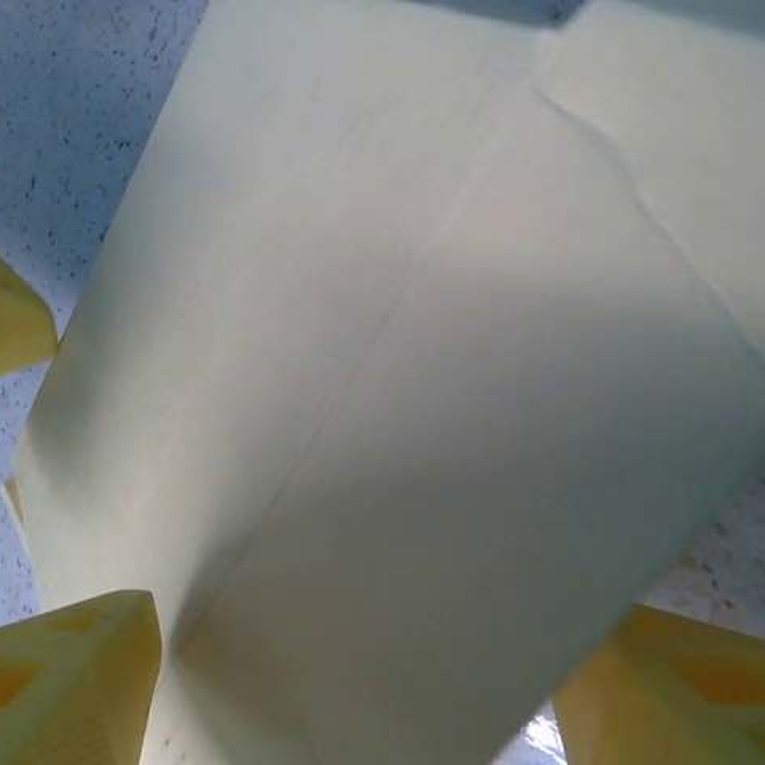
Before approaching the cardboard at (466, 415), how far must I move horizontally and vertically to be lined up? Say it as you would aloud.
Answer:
right by one centimetre; up by three centimetres
